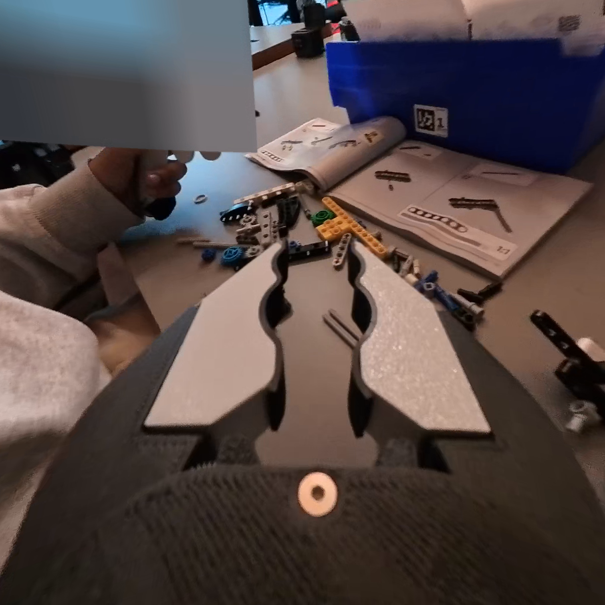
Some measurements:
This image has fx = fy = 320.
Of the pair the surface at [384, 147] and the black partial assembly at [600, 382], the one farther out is the surface at [384, 147].
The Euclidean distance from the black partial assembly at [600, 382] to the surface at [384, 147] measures 0.288 metres.
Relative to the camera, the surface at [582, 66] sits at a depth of 0.187 metres.
